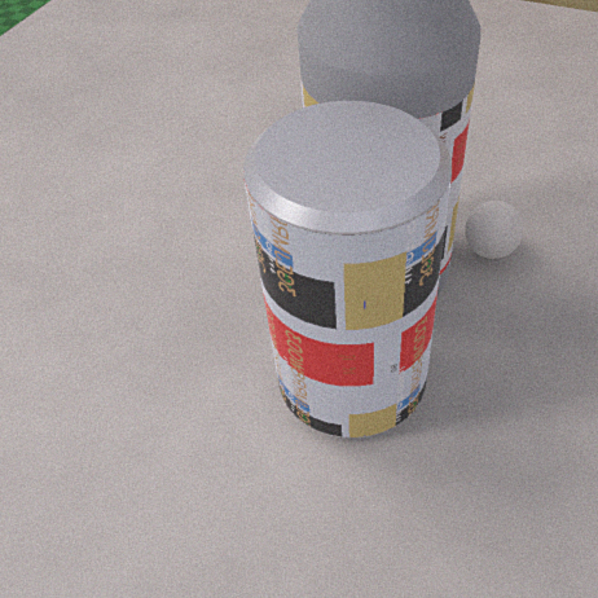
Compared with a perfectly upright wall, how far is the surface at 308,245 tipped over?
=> 0°
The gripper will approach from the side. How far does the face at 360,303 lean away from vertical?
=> 0°
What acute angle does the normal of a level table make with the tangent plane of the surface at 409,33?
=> 31°
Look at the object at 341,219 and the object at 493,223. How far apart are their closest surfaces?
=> 6.3 centimetres
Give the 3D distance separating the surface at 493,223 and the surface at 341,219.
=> 15.8 centimetres
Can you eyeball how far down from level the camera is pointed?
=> 47°
